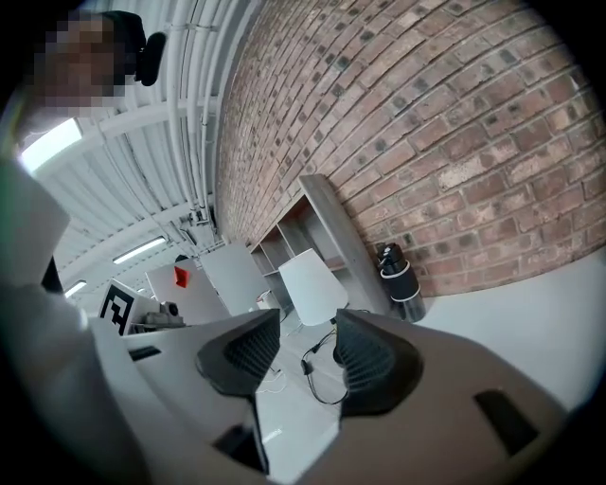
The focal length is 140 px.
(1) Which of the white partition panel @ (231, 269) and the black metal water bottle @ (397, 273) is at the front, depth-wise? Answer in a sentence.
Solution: The nearer one is the black metal water bottle.
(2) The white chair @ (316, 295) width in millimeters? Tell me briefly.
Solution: Probably around 135 mm.
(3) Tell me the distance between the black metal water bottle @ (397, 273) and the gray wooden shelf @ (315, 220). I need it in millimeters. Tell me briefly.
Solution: Straight line: 399 mm.
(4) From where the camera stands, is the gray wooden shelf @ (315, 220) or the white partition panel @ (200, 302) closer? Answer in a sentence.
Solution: The gray wooden shelf is closer.
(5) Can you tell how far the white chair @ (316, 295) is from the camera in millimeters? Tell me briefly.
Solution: Roughly 343 mm.
